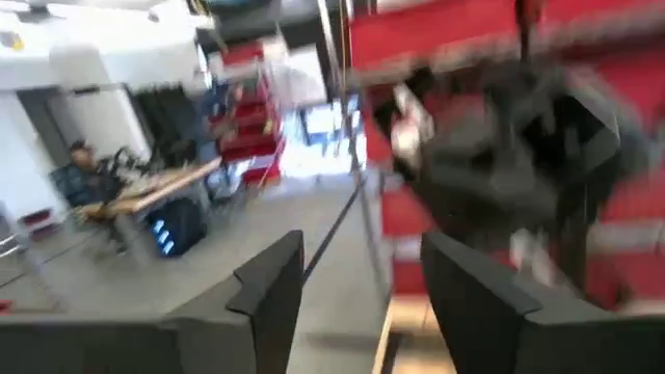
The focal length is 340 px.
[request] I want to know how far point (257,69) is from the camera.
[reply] 3.70 m
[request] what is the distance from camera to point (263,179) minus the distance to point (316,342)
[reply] 2.22 m
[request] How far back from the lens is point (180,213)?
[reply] 2.96 m
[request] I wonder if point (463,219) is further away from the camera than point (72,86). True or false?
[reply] False
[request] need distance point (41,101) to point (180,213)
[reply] 1.81 m
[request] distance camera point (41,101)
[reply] 3.19 m
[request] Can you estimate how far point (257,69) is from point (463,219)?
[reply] 3.87 m
